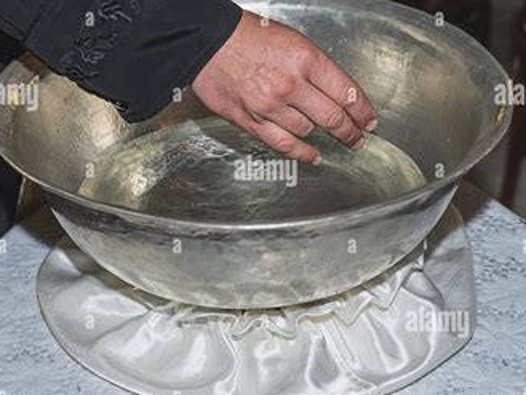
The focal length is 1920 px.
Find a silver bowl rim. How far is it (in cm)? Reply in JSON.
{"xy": [306, 219], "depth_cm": 151.1}
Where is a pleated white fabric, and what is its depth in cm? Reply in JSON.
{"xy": [267, 339], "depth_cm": 172.2}
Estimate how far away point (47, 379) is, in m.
1.714
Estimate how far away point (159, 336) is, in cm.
173.7
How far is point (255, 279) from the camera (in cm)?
158.0
